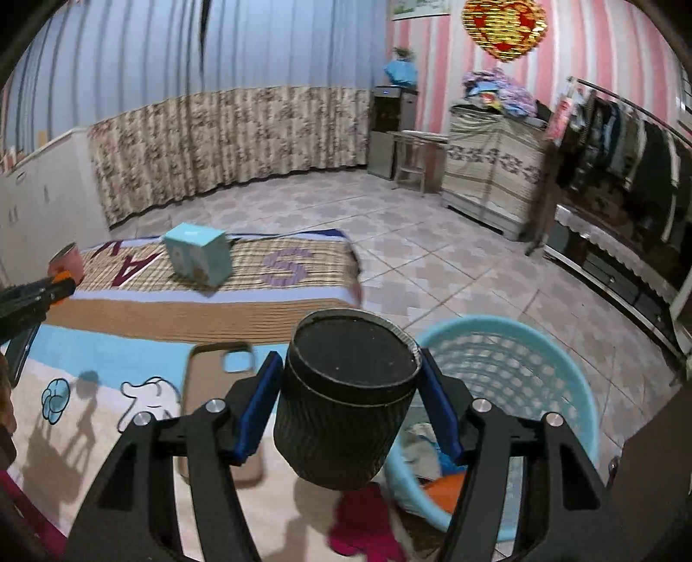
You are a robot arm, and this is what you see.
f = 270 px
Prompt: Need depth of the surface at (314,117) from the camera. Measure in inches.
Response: I'd say 90.5 inches.

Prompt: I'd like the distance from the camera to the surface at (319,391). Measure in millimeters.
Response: 84 millimeters, roughly.

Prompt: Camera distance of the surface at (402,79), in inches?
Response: Looks like 81.3 inches.

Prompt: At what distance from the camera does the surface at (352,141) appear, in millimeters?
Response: 2649 millimeters from the camera.

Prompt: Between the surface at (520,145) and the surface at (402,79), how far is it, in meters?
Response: Close to 1.482 meters.

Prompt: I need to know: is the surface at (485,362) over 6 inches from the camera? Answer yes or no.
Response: Yes

